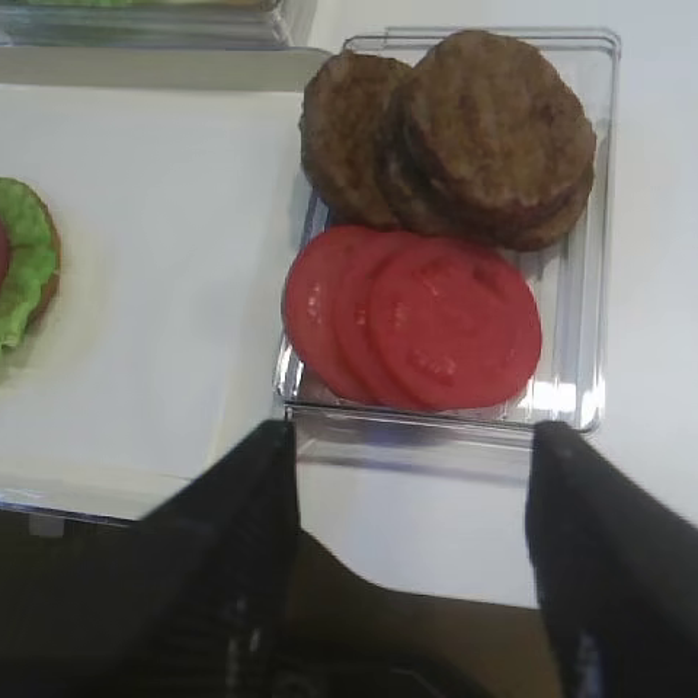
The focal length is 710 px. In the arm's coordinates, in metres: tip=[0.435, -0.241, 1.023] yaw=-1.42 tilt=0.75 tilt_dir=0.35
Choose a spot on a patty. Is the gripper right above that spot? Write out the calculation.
Patty: at (348, 93)
Spot straight below the gripper: (495, 542)
Gap right in the picture ≈ -0.055 m
Gap up in the picture ≈ 0.195 m
Picture right, in the arm's axes = (cos(yaw), sin(yaw)) = (cos(-1.42), sin(-1.42)) = (0.150, -0.989)
Picture up, in the arm's axes = (-sin(yaw), cos(yaw)) = (0.989, 0.150)
Move = gap right * picture right + gap up * picture up = -0.055 * (0.150, -0.989) + 0.195 * (0.989, 0.150) = (0.185, 0.084) m
Goal = tip + move = (0.435, -0.241) + (0.185, 0.084) = (0.620, -0.157) m
Distance to move = sqrt(0.185^2 + 0.084^2) = 0.203 m
Lined up (within 0.02 m)? 0.203 >= 0.02, so no
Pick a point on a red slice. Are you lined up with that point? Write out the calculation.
Red slice: at (455, 323)
Spot straight below the gripper: (495, 542)
Gap right in the picture ≈ -0.011 m
Gap up in the picture ≈ 0.091 m
Picture right, in the arm's axes = (cos(yaw), sin(yaw)) = (cos(-1.42), sin(-1.42)) = (0.150, -0.989)
Picture up, in the arm's axes = (-sin(yaw), cos(yaw)) = (0.989, 0.150)
Move = gap right * picture right + gap up * picture up = -0.011 * (0.150, -0.989) + 0.091 * (0.989, 0.150) = (0.088, 0.025) m
Goal = tip + move = (0.435, -0.241) + (0.088, 0.025) = (0.523, -0.216) m
Distance to move = sqrt(0.088^2 + 0.025^2) = 0.091 m
Lined up (within 0.02 m)? 0.091 >= 0.02, so no
